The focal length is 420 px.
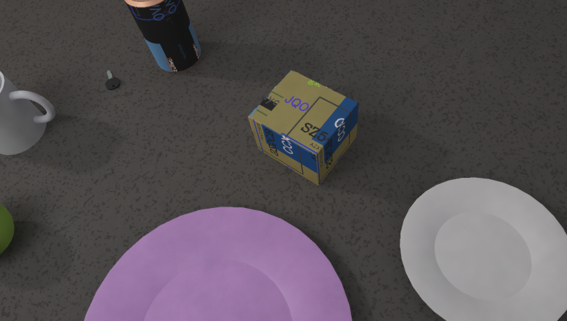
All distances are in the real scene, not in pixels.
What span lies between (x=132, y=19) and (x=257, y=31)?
0.21 metres

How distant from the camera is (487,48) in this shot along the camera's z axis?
0.57 metres

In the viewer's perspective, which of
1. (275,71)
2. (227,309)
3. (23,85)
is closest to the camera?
(227,309)

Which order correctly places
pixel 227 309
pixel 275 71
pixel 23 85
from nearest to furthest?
pixel 227 309 → pixel 275 71 → pixel 23 85

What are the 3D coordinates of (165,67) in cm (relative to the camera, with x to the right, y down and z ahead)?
(-16.6, -13.1, 59.8)

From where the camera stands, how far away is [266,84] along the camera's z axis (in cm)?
57.8

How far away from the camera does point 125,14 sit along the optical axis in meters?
0.69

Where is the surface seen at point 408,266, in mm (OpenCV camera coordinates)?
(123, 105, 419)

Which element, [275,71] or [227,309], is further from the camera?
[275,71]

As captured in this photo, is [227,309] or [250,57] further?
[250,57]

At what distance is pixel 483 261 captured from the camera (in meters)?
0.42

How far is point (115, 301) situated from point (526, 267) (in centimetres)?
41.4

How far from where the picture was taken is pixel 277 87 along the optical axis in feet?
1.58

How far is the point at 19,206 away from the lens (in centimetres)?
52.3

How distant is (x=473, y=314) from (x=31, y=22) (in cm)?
76.7

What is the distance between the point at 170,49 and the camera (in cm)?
56.5

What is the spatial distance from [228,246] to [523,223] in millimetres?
307

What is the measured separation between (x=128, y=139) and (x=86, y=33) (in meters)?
0.23

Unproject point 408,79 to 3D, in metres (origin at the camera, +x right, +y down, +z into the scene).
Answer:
(0.164, -0.106, 0.555)

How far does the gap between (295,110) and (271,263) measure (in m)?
0.17

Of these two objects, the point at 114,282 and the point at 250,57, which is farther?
the point at 250,57

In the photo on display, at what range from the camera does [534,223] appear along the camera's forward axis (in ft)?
1.41

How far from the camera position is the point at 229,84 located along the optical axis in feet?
1.92
